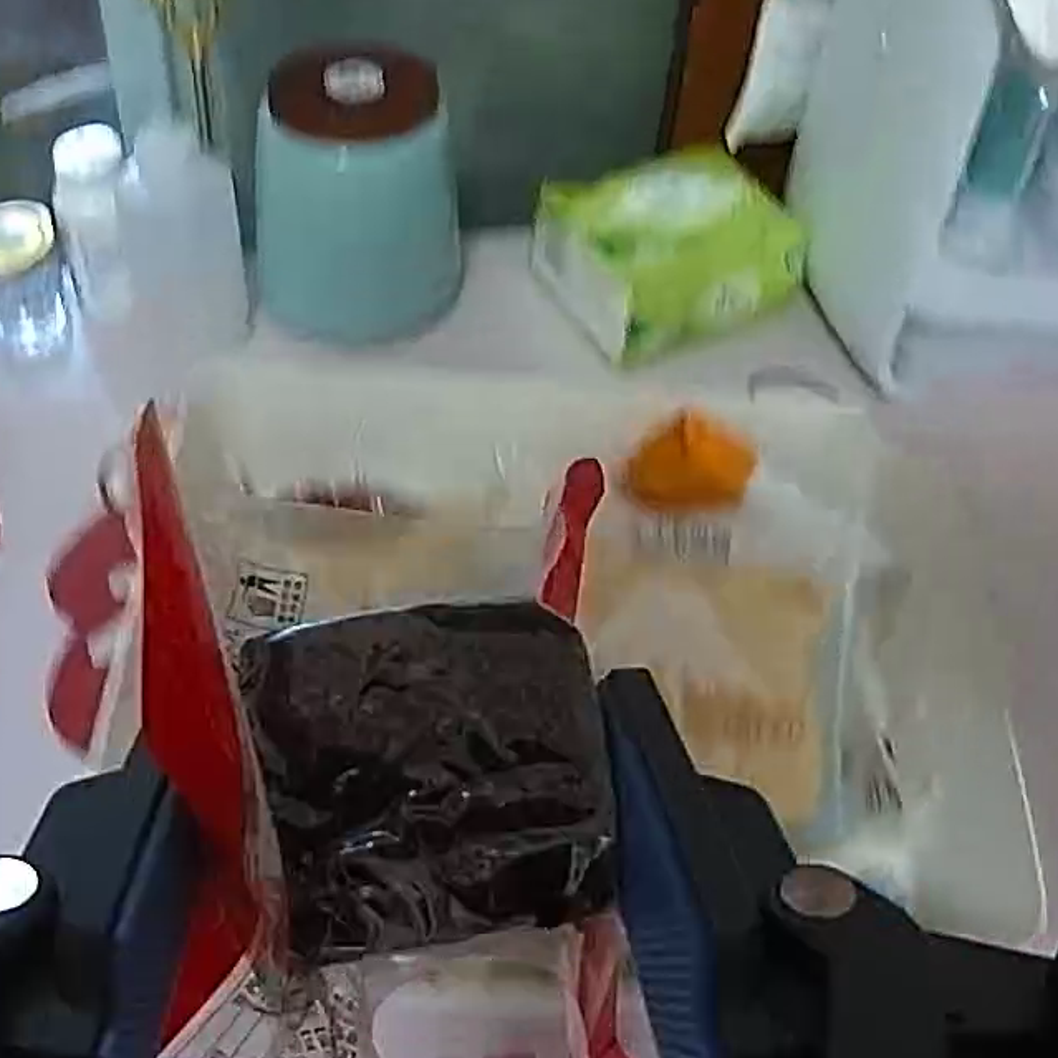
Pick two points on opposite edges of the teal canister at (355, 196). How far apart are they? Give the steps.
Actual size ≈ 10.4 cm
Endpoints: (254, 196), (456, 196)
Size in the image = 456 - 254 = 202 px
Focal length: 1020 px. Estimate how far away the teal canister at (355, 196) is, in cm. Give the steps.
Distance from the camera = focal length * actual size / size in the image = 1020 * 10.4 / 202 = 52.5 cm
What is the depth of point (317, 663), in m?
0.114
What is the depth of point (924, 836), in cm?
33.9
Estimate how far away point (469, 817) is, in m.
0.098
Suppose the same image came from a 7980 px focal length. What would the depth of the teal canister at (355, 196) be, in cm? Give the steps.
Distance from the camera = focal length * actual size / size in the image = 7980 * 10.4 / 202 = 410.9 cm
